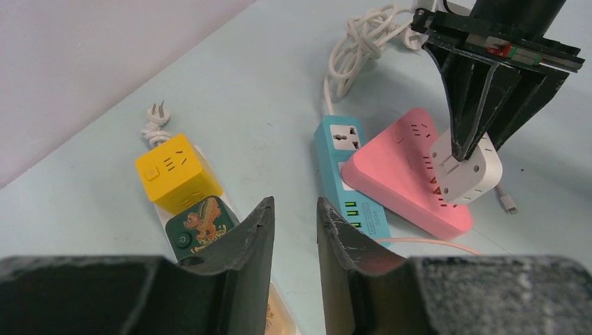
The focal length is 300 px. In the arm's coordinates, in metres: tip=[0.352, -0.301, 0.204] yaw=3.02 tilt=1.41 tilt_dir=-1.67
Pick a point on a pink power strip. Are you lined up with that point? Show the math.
Pink power strip: pixel (387, 170)
Spot straight below the gripper: (326, 278)
Offset right in the picture ≈ 0.072 m
Offset up in the picture ≈ 0.090 m
Picture right, in the arm's axes = (cos(yaw), sin(yaw)) = (cos(3.02), sin(3.02)) = (-0.993, 0.121)
Picture up, in the arm's axes = (-sin(yaw), cos(yaw)) = (-0.121, -0.993)
Move = offset right · picture right + offset up · picture up = 0.072 · (-0.993, 0.121) + 0.090 · (-0.121, -0.993) = (-0.082, -0.081) m
Goal = tip + move = (0.352, -0.301) + (-0.082, -0.081) = (0.270, -0.382) m
Distance to move = √((-0.082)² + (-0.081)²) = 0.115 m
Lined up (within 0.02 m)? 0.115 ≥ 0.02, so no
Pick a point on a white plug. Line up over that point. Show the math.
White plug: pixel (469, 177)
Spot straight below the gripper: (326, 278)
Offset right in the picture ≈ 0.127 m
Offset up in the picture ≈ 0.056 m
Picture right, in the arm's axes = (cos(yaw), sin(yaw)) = (cos(3.02), sin(3.02)) = (-0.993, 0.121)
Picture up, in the arm's axes = (-sin(yaw), cos(yaw)) = (-0.121, -0.993)
Move = offset right · picture right + offset up · picture up = 0.127 · (-0.993, 0.121) + 0.056 · (-0.121, -0.993) = (-0.133, -0.040) m
Goal = tip + move = (0.352, -0.301) + (-0.133, -0.040) = (0.219, -0.341) m
Distance to move = √((-0.133)² + (-0.040)²) = 0.139 m
Lined up to begin with (within 0.02 m)? 0.139 ≥ 0.02, so no
